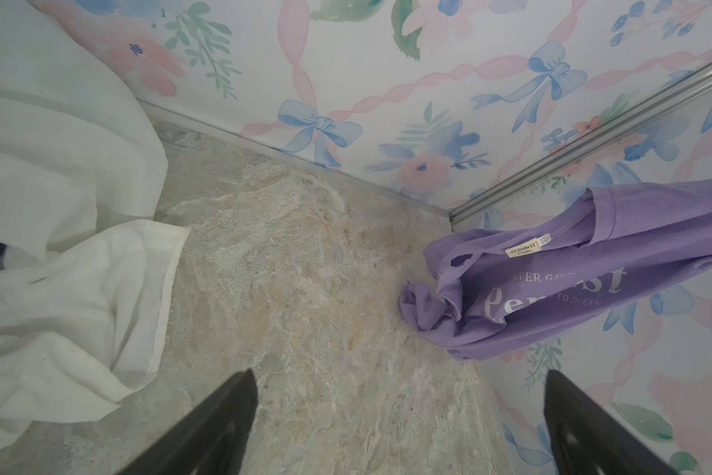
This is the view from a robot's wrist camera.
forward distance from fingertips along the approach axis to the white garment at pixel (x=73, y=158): 189 mm
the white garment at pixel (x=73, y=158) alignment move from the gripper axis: 275 mm left and 16 mm up
